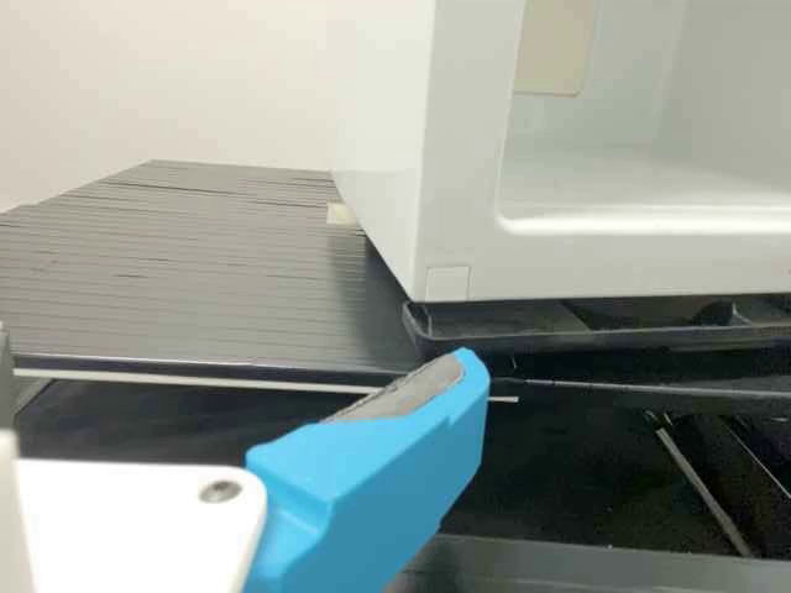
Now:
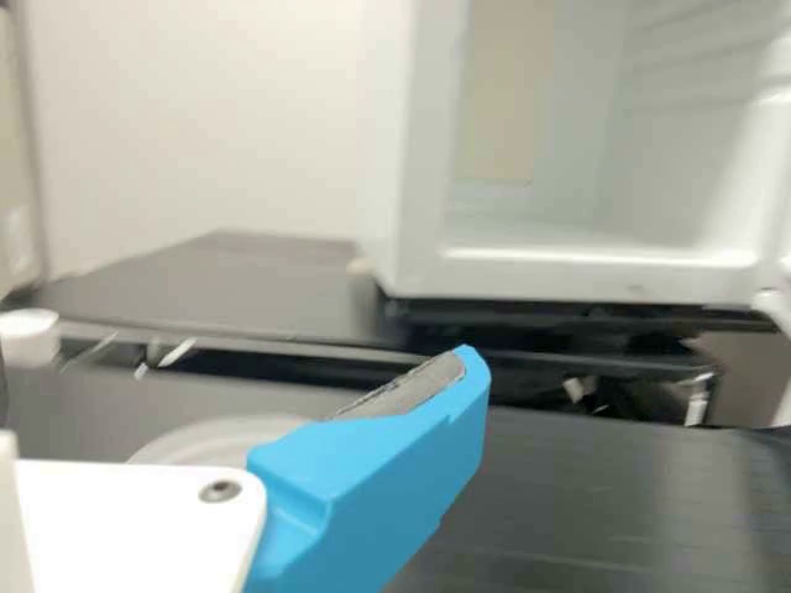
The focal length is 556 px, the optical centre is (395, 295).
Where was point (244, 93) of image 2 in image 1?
out of view
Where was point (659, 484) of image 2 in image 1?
out of view
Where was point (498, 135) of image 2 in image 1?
[531, 26]
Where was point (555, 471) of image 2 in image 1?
out of view
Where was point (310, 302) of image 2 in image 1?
[275, 283]
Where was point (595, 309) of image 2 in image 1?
[732, 309]
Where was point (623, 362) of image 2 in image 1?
[774, 390]
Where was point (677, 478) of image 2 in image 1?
out of view
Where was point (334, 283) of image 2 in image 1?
[308, 245]
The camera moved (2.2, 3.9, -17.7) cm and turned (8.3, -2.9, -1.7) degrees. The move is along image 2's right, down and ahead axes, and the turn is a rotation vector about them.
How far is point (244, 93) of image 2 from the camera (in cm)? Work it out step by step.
Same point in image 1: out of view, so can't triangulate
Depth by eye ~ 89.2 cm
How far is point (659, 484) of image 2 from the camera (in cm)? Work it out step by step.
Same point in image 1: out of view, so can't triangulate
Depth by eye ~ 26.3 cm
